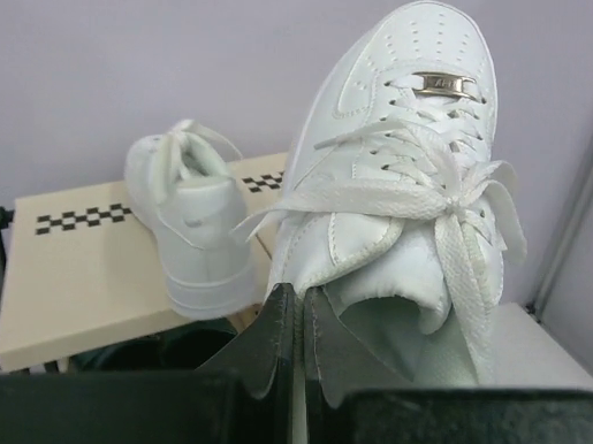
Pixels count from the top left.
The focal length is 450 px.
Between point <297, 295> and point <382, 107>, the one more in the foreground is point <297, 295>.
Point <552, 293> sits 0.97m from the camera.
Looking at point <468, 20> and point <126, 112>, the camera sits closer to point <468, 20>.
